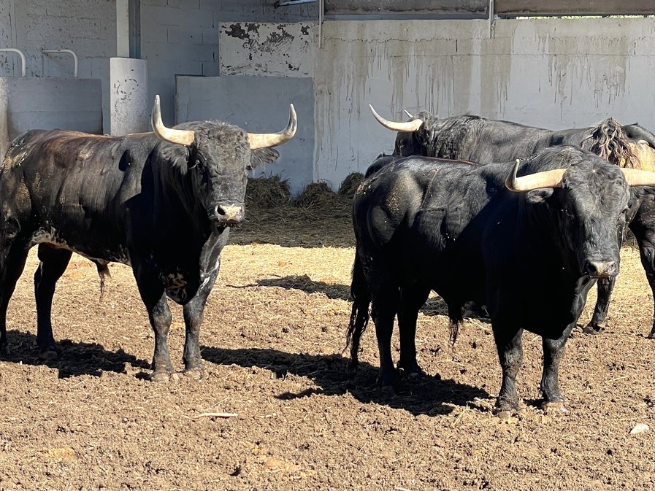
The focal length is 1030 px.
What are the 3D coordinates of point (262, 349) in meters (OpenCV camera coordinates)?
(-0.45, 0.72, 7.16)

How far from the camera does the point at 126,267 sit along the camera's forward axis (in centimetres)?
1042

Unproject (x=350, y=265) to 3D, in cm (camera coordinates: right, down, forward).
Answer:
(23, 20, 1045)

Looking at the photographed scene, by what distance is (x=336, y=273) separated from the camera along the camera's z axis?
393 inches

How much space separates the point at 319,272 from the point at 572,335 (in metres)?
3.29

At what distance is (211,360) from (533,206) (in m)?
2.72

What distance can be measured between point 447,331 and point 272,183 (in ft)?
24.8

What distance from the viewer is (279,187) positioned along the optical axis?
48.1 feet

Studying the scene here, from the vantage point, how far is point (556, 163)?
201 inches

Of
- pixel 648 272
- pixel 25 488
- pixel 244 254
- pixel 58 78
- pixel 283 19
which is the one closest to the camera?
pixel 25 488

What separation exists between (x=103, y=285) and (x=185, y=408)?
1977 mm

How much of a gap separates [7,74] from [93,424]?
8899 mm

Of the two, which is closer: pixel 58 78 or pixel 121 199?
pixel 121 199

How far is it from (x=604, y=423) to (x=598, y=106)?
855 centimetres

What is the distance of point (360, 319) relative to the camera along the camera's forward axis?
21.0 ft

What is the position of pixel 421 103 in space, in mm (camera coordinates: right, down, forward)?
(1291, -1942, 14062)

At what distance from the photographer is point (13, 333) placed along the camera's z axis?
7711mm

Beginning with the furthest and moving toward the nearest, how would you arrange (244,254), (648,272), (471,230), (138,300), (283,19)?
(283,19) → (244,254) → (138,300) → (648,272) → (471,230)

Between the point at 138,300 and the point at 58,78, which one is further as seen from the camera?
the point at 58,78

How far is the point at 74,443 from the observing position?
508 cm

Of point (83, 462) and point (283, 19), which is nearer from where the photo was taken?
point (83, 462)

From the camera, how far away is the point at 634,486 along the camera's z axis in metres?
4.39

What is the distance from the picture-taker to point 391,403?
5733 mm
